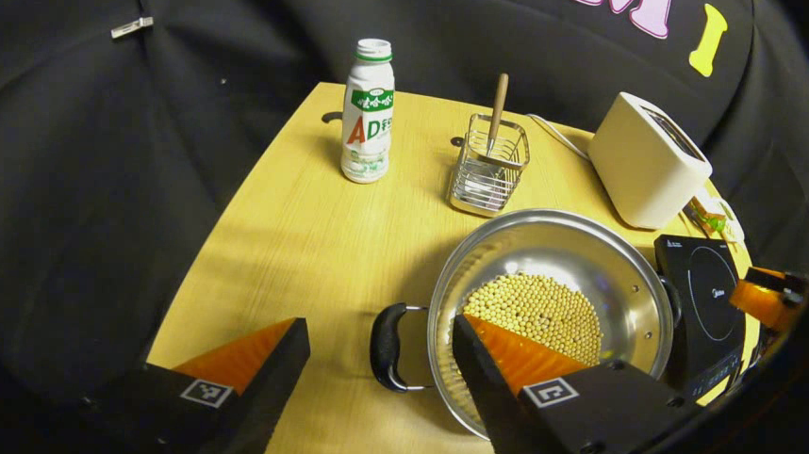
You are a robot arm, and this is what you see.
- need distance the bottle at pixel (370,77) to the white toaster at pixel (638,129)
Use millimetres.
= 432
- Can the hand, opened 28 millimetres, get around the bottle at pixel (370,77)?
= no
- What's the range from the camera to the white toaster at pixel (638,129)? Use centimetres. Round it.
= 36
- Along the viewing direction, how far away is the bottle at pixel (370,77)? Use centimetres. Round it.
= 30
